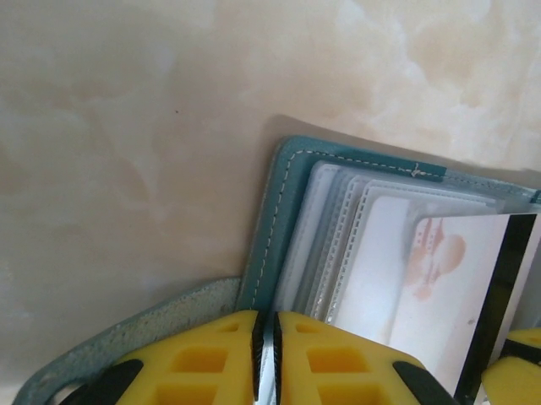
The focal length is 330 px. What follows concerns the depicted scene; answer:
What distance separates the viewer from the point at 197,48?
0.07 metres

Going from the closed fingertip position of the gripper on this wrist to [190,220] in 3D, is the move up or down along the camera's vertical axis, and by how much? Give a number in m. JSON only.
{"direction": "up", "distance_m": 0.031}

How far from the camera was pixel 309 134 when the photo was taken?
3.31 inches

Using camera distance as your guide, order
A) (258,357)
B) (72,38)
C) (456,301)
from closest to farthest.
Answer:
(72,38)
(258,357)
(456,301)

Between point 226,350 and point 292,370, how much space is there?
15 mm

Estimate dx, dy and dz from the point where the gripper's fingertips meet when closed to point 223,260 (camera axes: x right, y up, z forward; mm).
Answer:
(-12, 20, -7)

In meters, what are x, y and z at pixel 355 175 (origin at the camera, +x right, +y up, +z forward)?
(0.022, 0.007, 0.081)

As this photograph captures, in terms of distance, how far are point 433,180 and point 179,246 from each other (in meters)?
0.08

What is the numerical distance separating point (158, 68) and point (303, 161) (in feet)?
0.13

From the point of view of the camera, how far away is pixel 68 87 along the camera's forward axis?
0.06m

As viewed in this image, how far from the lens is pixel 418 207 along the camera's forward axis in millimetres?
90

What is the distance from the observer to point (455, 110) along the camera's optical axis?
0.10 meters

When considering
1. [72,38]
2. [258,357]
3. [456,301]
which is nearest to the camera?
[72,38]

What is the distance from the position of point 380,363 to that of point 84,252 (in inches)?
2.59

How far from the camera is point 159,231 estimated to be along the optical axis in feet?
0.26

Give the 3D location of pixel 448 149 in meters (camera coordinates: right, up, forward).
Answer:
(0.058, 0.017, 0.104)

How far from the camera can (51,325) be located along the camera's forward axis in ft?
0.25

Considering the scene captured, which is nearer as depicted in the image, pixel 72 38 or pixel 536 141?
pixel 72 38

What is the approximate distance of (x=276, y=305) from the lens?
3.51 inches

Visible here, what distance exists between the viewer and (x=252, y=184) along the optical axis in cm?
8.3

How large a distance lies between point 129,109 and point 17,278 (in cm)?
4.3

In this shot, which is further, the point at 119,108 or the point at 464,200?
the point at 464,200

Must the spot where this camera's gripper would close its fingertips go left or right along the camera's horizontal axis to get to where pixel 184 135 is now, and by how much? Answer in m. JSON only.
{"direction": "left", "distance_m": 0.018}

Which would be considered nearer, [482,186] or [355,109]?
[355,109]

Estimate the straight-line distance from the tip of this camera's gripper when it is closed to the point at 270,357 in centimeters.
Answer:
1.0

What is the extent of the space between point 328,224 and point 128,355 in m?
0.05

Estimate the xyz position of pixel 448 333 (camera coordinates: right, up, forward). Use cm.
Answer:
(6.3, -4.4, 11.3)
